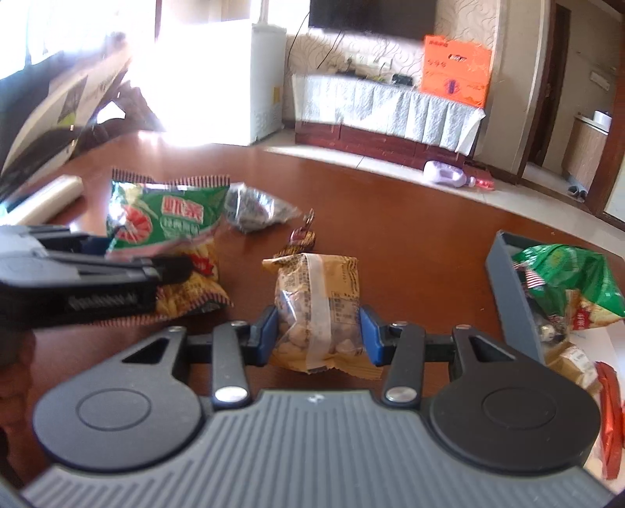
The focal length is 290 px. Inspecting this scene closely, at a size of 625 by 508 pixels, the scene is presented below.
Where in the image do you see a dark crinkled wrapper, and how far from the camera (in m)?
[254,209], 0.295 m

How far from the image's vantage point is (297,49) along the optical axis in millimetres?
2048

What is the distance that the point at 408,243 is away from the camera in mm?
308

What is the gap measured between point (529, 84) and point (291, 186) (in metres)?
2.22

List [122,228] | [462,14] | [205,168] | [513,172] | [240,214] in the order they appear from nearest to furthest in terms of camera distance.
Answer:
[122,228], [240,214], [205,168], [462,14], [513,172]

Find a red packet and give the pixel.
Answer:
(609, 426)

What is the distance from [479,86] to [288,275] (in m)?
1.82

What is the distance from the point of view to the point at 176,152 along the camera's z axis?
1.678 feet

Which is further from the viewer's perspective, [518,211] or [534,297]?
[518,211]

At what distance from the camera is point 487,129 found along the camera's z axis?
5.944 feet

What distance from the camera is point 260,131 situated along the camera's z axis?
2038 millimetres

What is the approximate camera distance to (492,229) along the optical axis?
13.73 inches

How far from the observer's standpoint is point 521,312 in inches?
7.16

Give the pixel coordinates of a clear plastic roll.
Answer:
(47, 197)

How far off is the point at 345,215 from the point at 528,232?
286 mm

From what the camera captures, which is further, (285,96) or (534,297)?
(285,96)

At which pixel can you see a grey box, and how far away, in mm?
(508, 289), 215 mm

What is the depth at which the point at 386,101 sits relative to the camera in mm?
1647

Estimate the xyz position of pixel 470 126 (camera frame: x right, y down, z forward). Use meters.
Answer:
(0.945, -0.705, 1.498)

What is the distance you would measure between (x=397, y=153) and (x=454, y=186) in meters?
0.44

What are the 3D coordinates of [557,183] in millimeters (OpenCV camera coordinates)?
(2568, -627, 2248)

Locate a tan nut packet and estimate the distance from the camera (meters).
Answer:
(316, 305), 0.129 meters
